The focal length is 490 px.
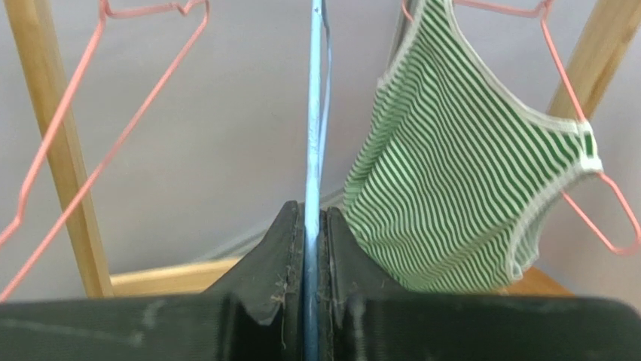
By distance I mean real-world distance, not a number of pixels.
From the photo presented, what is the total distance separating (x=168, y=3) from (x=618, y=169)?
0.651m

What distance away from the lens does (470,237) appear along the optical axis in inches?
21.86

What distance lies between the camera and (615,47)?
0.473m

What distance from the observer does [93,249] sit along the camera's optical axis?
0.443 m

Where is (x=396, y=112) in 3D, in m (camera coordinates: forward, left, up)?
(0.674, -0.106, 0.095)

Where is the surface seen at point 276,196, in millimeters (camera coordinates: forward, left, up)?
(883, 79, -28)

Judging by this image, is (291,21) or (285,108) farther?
(285,108)

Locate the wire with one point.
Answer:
(312, 117)

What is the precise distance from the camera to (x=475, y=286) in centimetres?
58.2

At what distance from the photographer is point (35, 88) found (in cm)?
32.8

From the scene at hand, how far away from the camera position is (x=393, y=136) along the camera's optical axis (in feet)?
2.252

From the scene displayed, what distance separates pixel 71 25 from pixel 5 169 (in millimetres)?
173

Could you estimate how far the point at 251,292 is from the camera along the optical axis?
0.083 metres

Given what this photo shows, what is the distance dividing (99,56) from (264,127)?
11.55 inches

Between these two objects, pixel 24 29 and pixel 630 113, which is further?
pixel 630 113

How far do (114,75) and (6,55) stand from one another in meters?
0.112

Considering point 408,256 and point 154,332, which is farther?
point 408,256

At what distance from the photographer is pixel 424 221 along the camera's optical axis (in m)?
0.629
